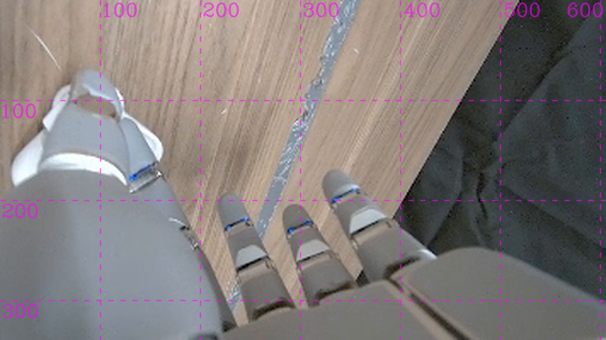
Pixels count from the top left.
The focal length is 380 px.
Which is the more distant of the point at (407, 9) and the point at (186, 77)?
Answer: the point at (407, 9)
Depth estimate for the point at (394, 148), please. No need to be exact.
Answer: The depth is 0.42m.
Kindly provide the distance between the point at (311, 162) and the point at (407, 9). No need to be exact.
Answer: roughly 0.12m
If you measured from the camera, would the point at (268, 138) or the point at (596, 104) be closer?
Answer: the point at (268, 138)
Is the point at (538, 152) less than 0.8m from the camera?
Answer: Yes.
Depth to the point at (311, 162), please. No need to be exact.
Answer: That's 0.32m.
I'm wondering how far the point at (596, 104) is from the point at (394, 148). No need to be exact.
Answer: Best guess: 0.17m.
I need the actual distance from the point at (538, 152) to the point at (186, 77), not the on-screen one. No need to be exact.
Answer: The distance is about 0.38m.
